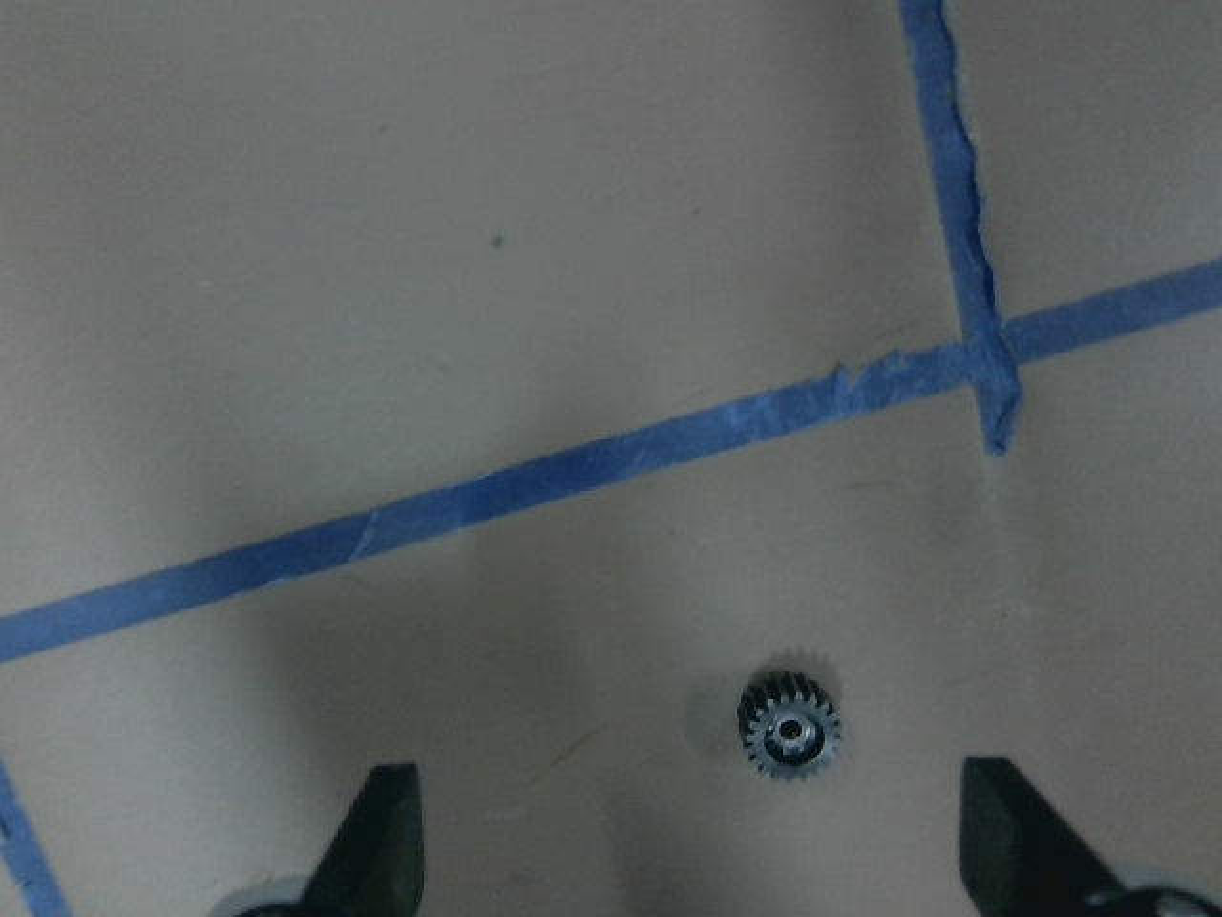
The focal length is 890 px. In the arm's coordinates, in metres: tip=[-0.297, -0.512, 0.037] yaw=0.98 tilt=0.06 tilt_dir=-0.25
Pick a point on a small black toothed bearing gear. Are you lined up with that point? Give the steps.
Small black toothed bearing gear: at (787, 715)
Going straight down, the gripper lands at: (668, 683)
Gap right in the picture ≈ 0.026 m
Gap up in the picture ≈ -0.005 m
Picture right, in the arm's axes = (cos(yaw), sin(yaw)) = (cos(0.98), sin(0.98)) = (0.557, 0.830)
Picture up, in the arm's axes = (-sin(yaw), cos(yaw)) = (-0.830, 0.557)
Move = gap right * picture right + gap up * picture up = 0.026 * (0.557, 0.830) + (-0.005) * (-0.830, 0.557) = (0.019, 0.019) m
Target = tip + move = (-0.297, -0.512) + (0.019, 0.019) = (-0.278, -0.493) m
Length of the move = sqrt(0.019^2 + 0.019^2) = 0.027 m
Lined up (within 0.02 m)? 0.027 >= 0.02, so no
